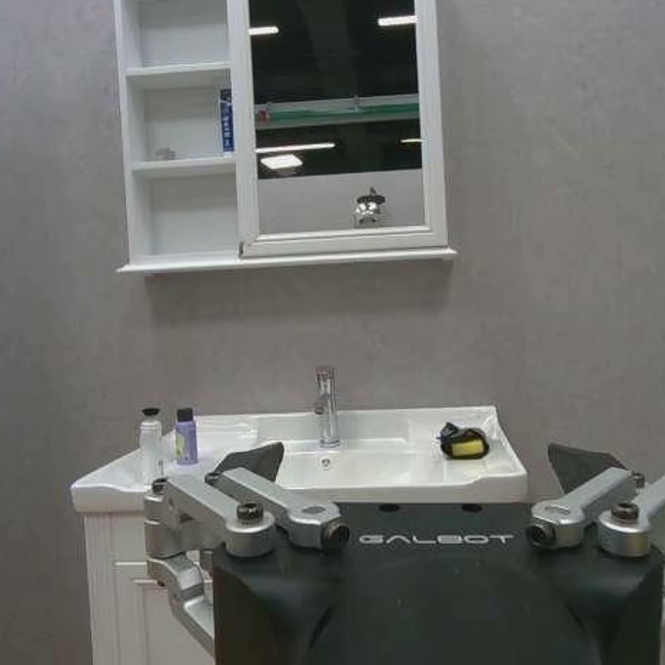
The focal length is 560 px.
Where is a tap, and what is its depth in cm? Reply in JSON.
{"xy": [325, 406], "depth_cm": 131.8}
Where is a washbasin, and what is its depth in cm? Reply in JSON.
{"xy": [388, 461], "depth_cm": 128.0}
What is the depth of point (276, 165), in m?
1.310
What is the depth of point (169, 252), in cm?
141.0
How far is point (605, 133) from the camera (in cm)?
133.9
